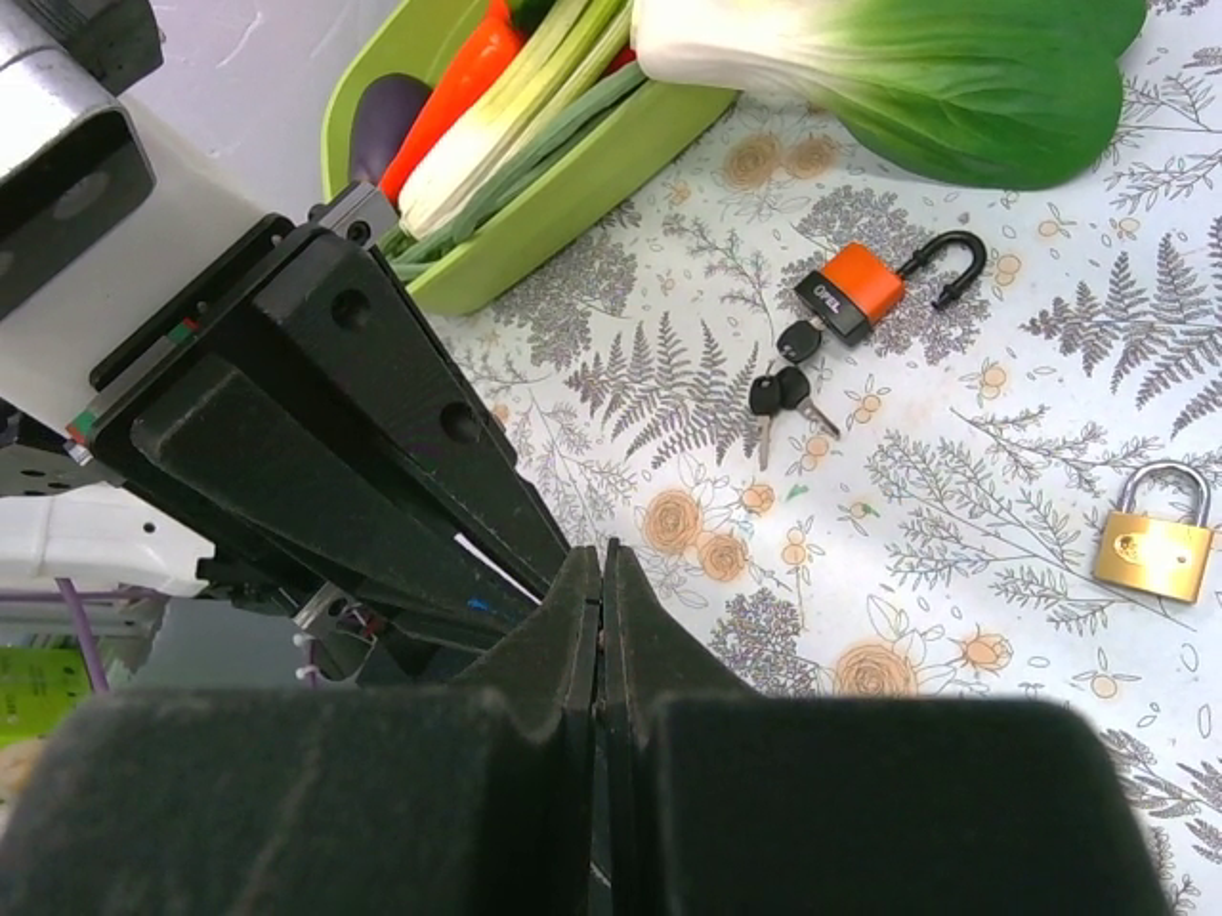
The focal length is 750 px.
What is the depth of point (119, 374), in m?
0.139
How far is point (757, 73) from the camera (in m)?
0.381
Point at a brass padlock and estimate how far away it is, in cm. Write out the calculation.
Location: (1152, 554)
Edge pixels: (1144, 591), (1178, 462)
Apparent size = √((1178 − 1144)² + (591 − 462)²) = 133 px
Actual size ≈ 5.8 cm
Depth = focal length × actual size ÷ apparent size = 750 × 5.8 ÷ 133 = 32.7 cm
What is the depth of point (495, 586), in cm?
16.3
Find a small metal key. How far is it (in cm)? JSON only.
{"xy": [799, 342], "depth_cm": 41.7}
